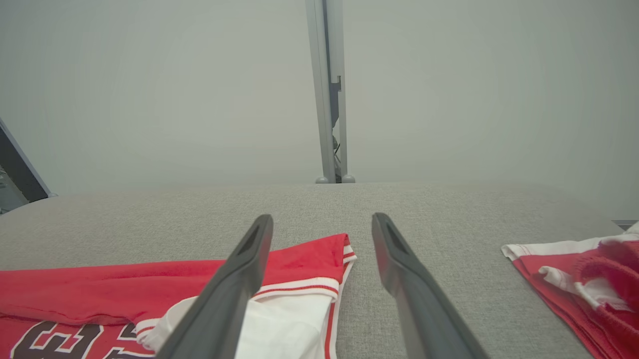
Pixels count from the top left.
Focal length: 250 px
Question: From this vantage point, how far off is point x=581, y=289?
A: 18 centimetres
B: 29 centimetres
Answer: A

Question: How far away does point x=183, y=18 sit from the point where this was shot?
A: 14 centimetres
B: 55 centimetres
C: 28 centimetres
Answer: B

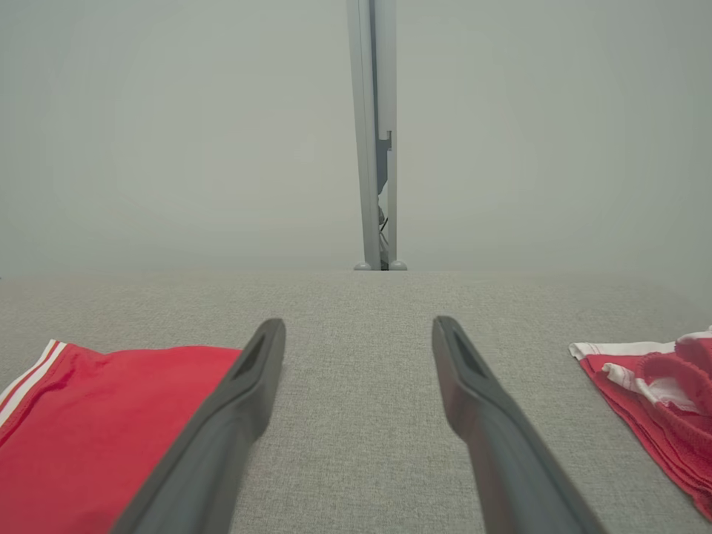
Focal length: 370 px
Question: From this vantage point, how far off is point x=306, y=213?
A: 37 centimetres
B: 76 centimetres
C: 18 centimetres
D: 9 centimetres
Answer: B

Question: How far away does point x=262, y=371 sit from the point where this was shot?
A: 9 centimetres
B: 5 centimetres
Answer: A

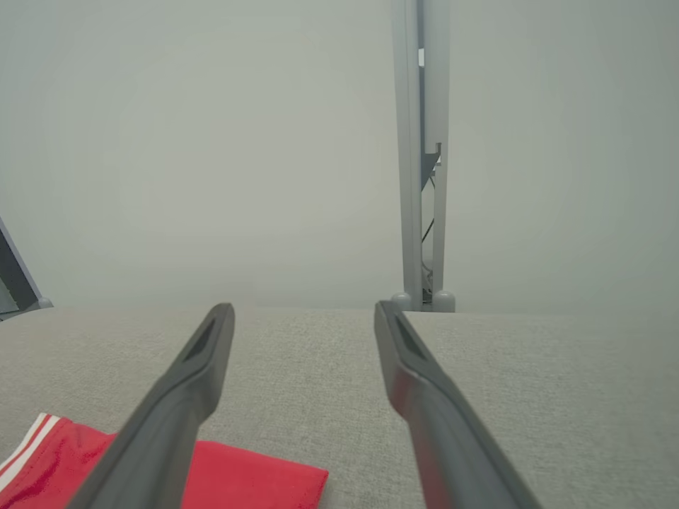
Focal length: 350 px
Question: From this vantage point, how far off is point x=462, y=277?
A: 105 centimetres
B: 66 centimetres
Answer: B

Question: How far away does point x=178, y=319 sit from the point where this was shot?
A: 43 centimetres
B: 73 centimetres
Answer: A

